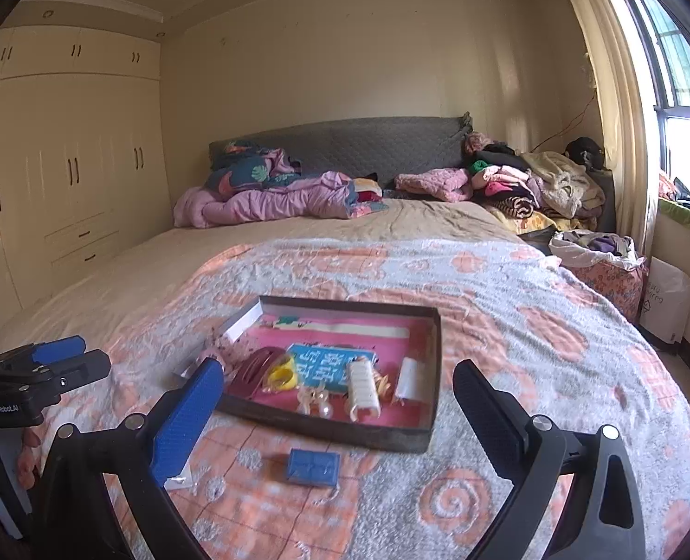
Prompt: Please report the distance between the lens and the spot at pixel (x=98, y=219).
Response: Estimated at 1.682 m.

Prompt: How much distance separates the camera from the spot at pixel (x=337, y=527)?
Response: Somewhere near 0.163 m.

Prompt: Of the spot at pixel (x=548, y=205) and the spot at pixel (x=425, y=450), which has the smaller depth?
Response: Should be the spot at pixel (x=425, y=450).

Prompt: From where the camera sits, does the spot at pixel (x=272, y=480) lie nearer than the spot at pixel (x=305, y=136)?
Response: Yes.

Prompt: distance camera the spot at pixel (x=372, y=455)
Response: Close to 0.227 m.

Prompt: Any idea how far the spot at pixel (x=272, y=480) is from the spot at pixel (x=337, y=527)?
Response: The distance is about 0.073 m.

